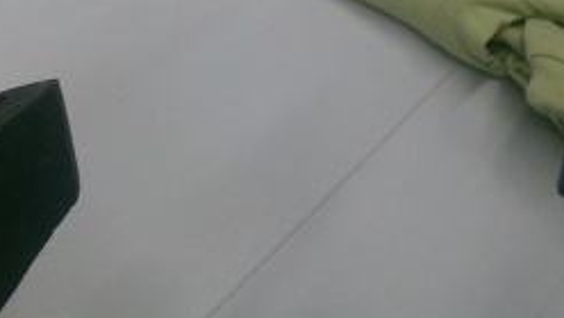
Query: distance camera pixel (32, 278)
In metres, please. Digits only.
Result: 0.186
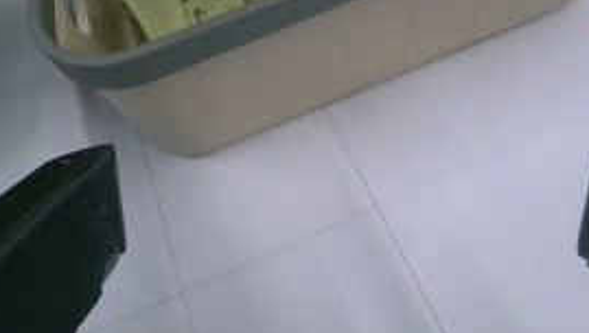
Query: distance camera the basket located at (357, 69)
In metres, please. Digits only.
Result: 0.213
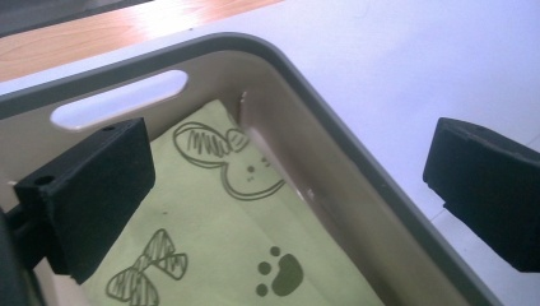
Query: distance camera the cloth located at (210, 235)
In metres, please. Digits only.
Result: 0.172
